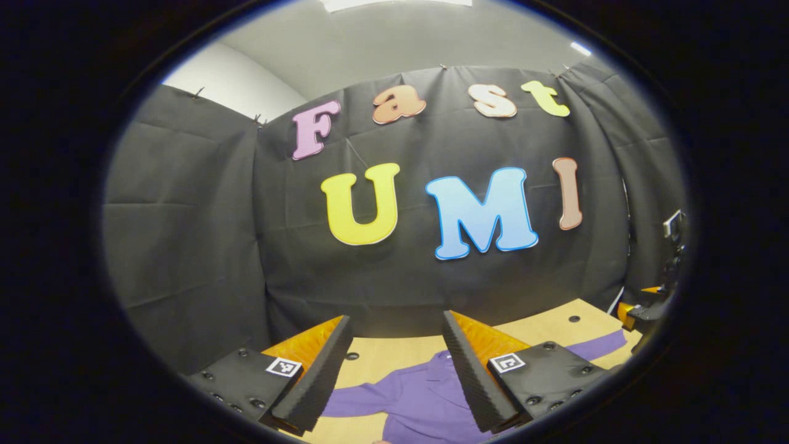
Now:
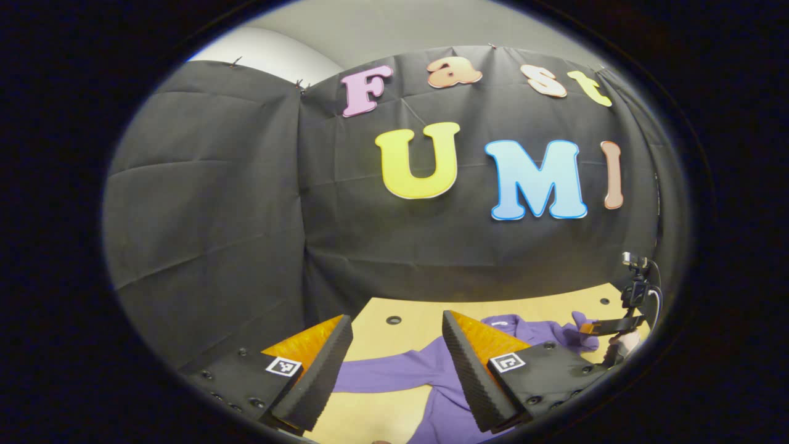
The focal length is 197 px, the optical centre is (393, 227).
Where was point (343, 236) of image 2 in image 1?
[297, 279]
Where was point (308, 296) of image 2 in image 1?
[274, 334]
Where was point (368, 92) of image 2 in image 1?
[316, 132]
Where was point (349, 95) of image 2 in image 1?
[298, 136]
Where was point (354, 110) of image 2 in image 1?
[302, 153]
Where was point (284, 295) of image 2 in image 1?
[251, 334]
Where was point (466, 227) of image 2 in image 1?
[410, 269]
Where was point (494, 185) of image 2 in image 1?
[436, 225]
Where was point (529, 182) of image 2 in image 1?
[472, 219]
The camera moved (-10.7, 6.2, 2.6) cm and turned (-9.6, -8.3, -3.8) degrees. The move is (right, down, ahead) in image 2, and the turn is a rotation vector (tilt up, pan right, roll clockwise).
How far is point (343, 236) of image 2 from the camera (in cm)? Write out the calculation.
In image 1: (297, 279)
Lens distortion: too large to triangulate
Depth by eye ≈ 89.6 cm
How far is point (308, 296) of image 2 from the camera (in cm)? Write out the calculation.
In image 1: (274, 334)
Lens distortion: too large to triangulate
Depth by eye ≈ 105.7 cm
